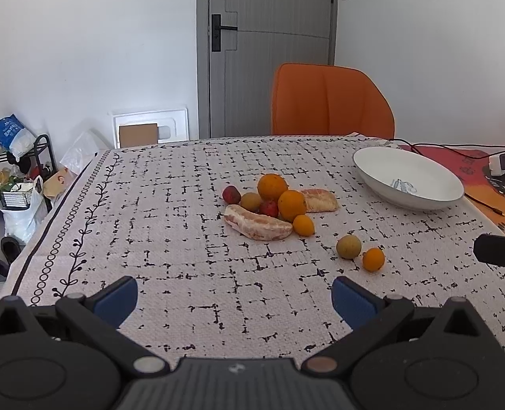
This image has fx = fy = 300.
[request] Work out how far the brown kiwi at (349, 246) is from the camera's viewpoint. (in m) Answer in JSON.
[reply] {"answer_m": 0.302}
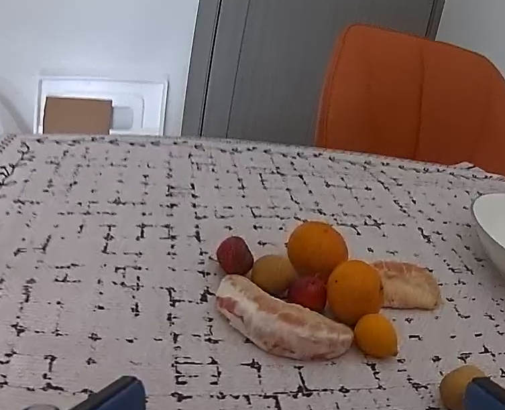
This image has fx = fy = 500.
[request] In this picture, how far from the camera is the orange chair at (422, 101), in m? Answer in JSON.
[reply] {"answer_m": 0.904}
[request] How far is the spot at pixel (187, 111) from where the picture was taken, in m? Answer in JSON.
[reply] {"answer_m": 1.756}
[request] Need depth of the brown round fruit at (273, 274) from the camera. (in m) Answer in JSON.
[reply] {"answer_m": 0.310}
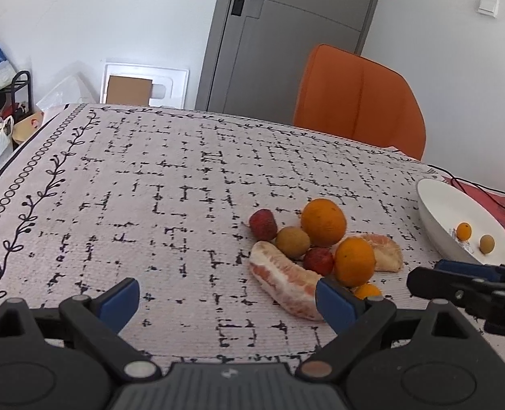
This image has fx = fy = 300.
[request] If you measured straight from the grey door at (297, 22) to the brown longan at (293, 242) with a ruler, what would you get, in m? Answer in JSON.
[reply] {"answer_m": 1.585}
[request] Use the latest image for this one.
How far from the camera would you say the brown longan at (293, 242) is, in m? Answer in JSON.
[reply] {"answer_m": 0.232}
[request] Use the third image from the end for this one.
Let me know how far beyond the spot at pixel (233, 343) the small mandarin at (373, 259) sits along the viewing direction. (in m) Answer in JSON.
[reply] {"answer_m": 0.070}
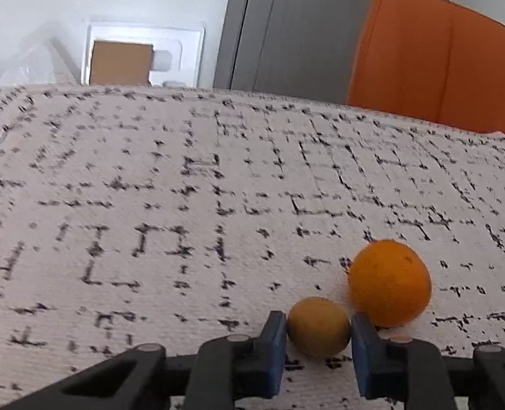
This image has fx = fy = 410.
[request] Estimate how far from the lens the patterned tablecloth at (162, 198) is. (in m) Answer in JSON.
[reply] {"answer_m": 0.238}
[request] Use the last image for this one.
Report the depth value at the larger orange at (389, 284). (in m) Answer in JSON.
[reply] {"answer_m": 0.170}
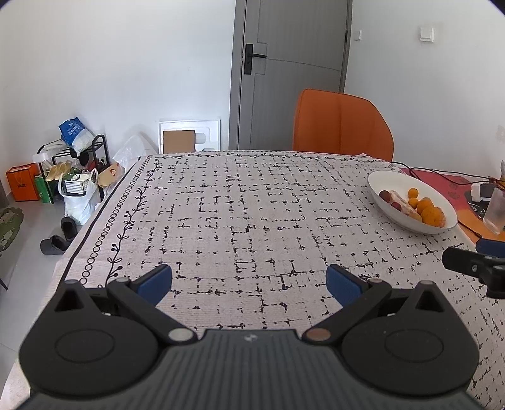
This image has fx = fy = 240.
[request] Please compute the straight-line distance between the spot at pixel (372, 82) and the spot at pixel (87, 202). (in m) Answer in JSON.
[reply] {"answer_m": 2.081}
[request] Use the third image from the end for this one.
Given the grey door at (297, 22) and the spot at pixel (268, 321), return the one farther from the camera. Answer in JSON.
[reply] {"answer": "grey door at (297, 22)"}
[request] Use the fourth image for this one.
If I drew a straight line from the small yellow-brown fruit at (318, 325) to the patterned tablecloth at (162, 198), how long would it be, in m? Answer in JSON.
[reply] {"answer_m": 0.133}
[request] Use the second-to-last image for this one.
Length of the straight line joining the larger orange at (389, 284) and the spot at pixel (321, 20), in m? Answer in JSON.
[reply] {"answer_m": 1.520}
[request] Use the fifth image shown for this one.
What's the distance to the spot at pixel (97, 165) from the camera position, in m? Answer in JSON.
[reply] {"answer_m": 1.479}
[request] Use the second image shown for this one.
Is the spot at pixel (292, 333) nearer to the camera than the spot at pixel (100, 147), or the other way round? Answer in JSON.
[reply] {"answer": "spot at pixel (292, 333)"}
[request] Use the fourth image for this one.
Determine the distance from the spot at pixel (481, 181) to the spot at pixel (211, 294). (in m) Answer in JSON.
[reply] {"answer_m": 0.280}
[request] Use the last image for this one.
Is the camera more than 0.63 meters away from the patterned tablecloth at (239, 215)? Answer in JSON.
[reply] {"answer": false}
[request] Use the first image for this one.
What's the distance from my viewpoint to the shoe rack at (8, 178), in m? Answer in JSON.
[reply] {"answer_m": 1.375}
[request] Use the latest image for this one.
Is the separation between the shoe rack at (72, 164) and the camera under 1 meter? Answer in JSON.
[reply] {"answer": false}
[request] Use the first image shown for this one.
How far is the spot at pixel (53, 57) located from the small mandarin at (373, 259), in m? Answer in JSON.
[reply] {"answer_m": 1.930}
